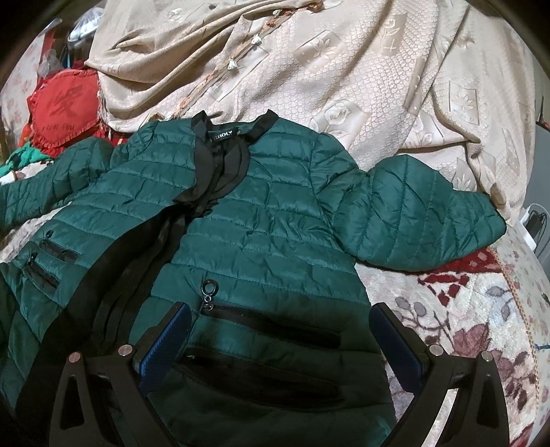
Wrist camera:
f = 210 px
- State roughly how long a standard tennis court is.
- A standard tennis court is about 23.8 metres (78 feet) long.
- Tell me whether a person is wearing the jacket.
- No, the jacket is lying empty.
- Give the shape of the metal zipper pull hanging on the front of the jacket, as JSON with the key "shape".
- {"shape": "ring"}
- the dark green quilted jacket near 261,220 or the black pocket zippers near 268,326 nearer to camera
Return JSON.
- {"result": "black pocket zippers"}
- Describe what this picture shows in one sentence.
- A dark green quilted jacket with black trim is spread out on a floral-patterned surface in front of a draped beige cloth, with a gripper's two black fingers visible at the bottom.
